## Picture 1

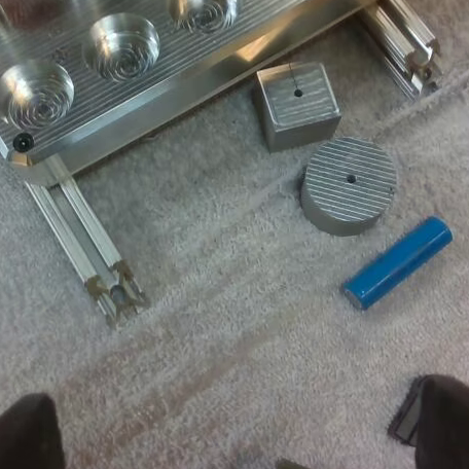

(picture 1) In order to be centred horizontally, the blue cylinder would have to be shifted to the left.
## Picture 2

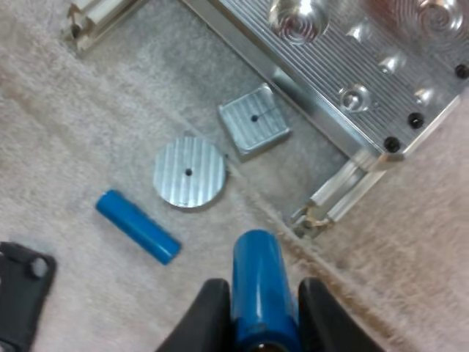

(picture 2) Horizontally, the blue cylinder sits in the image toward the left.
